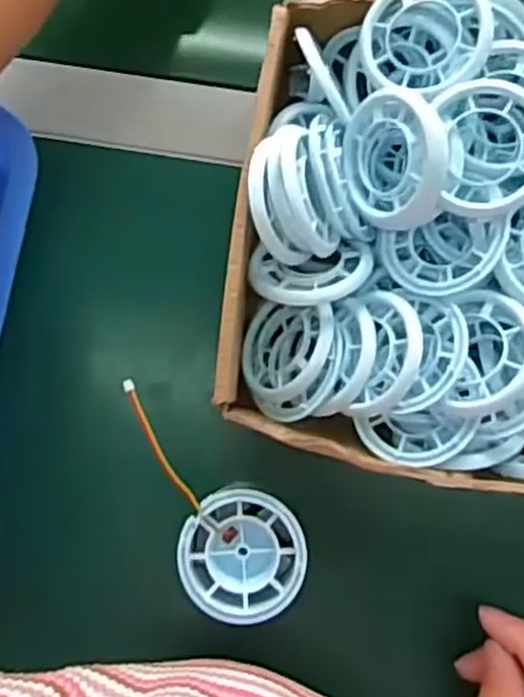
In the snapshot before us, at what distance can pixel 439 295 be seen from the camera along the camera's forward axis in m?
0.33

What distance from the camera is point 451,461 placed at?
0.32 meters

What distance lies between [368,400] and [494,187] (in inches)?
4.16

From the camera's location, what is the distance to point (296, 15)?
1.086 ft

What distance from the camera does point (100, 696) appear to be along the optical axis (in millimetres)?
274

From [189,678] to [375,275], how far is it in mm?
191

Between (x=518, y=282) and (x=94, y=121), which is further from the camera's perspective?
(x=94, y=121)

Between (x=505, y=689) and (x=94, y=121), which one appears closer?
(x=505, y=689)

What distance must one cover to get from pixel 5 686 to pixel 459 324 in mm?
214

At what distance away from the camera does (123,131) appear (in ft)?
1.72

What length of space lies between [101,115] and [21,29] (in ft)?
0.66

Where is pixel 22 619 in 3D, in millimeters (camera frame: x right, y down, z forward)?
(-129, 145, 414)

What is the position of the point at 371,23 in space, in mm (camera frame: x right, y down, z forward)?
(49, -146, 329)

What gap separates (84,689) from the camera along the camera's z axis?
0.888ft

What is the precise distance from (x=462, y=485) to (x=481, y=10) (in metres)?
0.20

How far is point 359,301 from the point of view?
1.131 feet

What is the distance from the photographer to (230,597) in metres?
0.34

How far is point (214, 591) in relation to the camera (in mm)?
336

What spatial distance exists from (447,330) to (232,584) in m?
0.15

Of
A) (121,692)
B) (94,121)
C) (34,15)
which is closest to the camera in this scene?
(121,692)

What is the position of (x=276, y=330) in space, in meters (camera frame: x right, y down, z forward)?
(0.007, -0.009, 0.368)

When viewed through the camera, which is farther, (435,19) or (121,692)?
(435,19)

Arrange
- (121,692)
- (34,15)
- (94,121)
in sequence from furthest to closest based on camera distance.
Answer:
(94,121), (34,15), (121,692)
